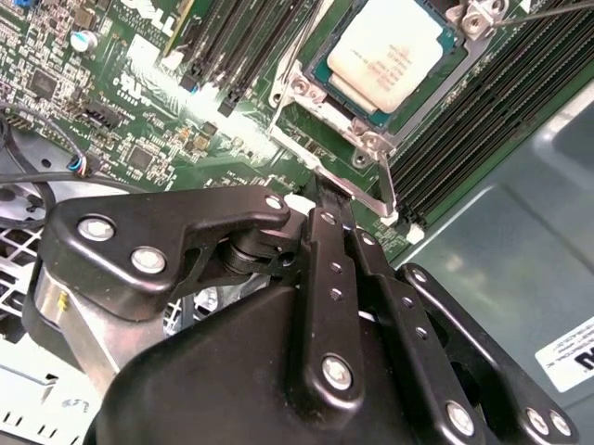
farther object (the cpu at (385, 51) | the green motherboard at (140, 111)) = green motherboard
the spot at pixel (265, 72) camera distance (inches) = 7
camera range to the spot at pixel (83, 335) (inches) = 3
